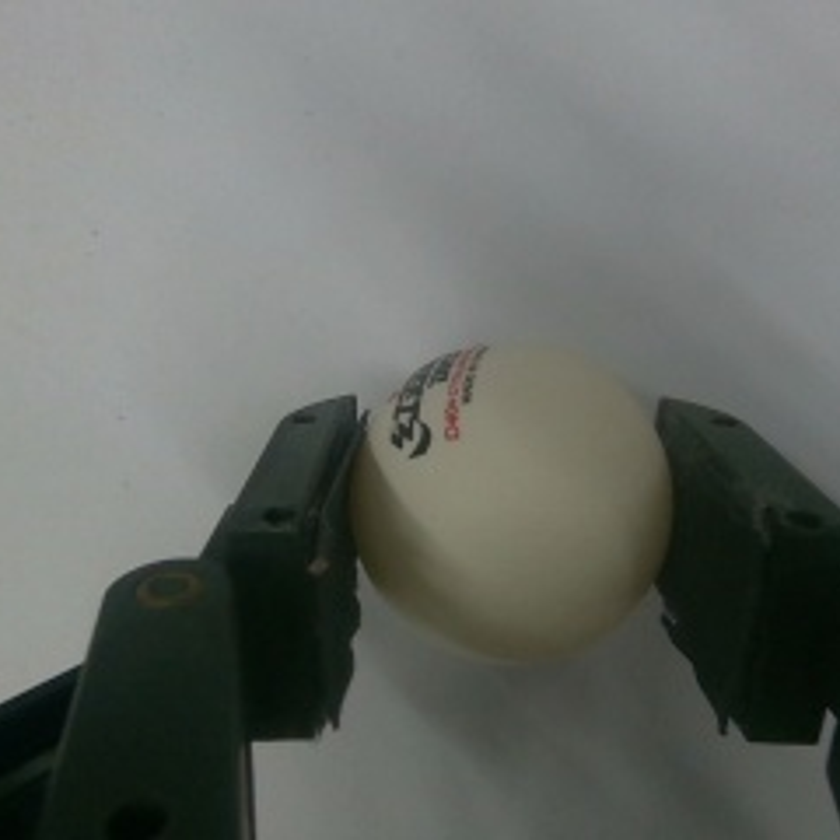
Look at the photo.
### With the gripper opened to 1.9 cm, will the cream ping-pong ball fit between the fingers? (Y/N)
N.

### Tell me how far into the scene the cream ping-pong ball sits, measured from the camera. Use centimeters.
About 6.9 cm.

